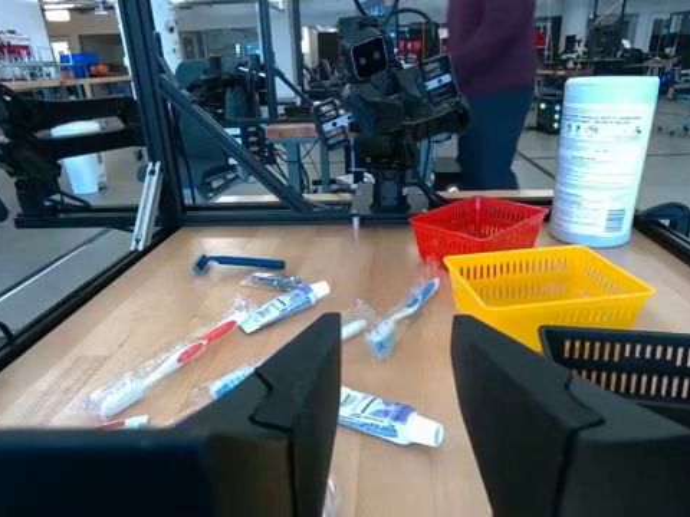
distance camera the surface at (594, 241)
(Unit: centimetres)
About 61.5 cm.
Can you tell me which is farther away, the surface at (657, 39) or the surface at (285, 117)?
The surface at (657, 39).
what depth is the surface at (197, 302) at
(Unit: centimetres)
About 52.7 cm.
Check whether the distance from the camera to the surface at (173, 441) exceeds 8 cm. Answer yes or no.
No.
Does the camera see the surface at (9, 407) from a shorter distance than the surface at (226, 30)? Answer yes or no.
Yes.
